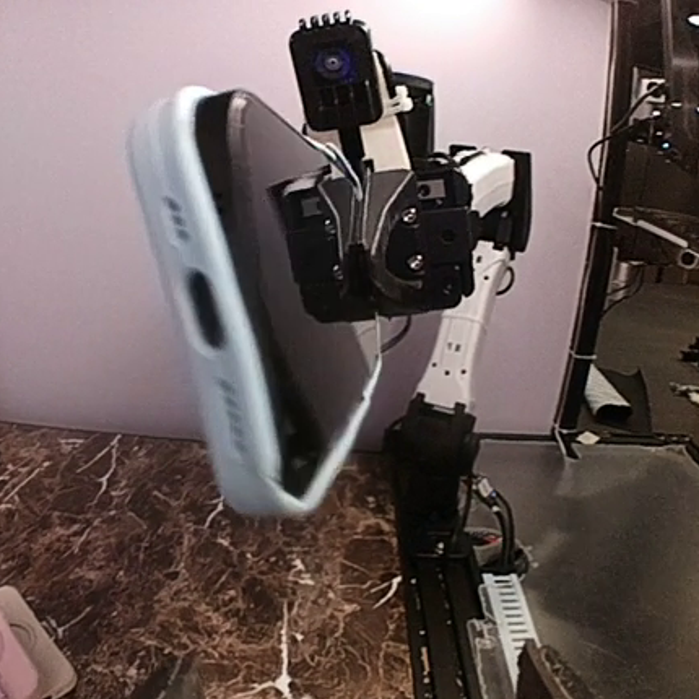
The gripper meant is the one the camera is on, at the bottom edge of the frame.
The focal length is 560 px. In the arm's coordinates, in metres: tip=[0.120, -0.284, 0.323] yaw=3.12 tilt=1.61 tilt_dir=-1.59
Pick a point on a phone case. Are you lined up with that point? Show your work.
Phone case: pixel (2, 655)
Going straight down, the gripper lands: below the image
Error right in the image ≈ -0.276 m
Error up in the image ≈ 0.189 m
Image right, in the arm's axes = (cos(yaw), sin(yaw)) = (cos(3.12), sin(3.12)) = (-1.000, 0.022)
Image up, in the arm's axes = (-sin(yaw), cos(yaw)) = (-0.022, -1.000)
Move = error right × image right + error up × image up = -0.276 × (-1.000, 0.022) + 0.189 × (-0.022, -1.000) = (0.272, -0.195) m
Goal = tip + move = (0.120, -0.284) + (0.272, -0.195) = (0.392, -0.479) m
Length of the move = √(0.272² + (-0.195)²) = 0.335 m
Lined up (within 0.02 m)? 0.335 ≥ 0.02, so no
